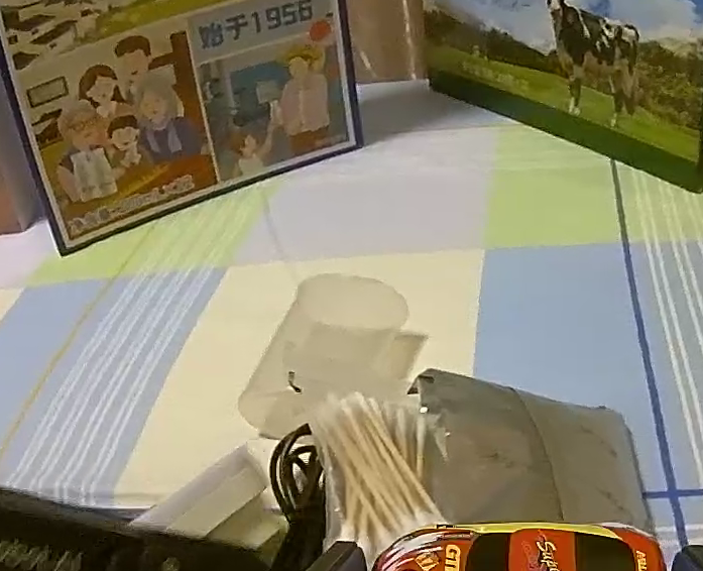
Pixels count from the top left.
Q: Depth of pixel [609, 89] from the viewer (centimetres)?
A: approx. 44.4 centimetres
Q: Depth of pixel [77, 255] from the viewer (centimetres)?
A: approx. 48.0 centimetres
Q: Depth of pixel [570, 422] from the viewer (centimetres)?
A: approx. 23.9 centimetres
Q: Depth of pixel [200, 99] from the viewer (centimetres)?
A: approx. 47.3 centimetres
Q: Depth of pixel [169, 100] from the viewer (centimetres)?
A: approx. 46.6 centimetres
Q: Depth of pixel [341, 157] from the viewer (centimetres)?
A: approx. 52.8 centimetres
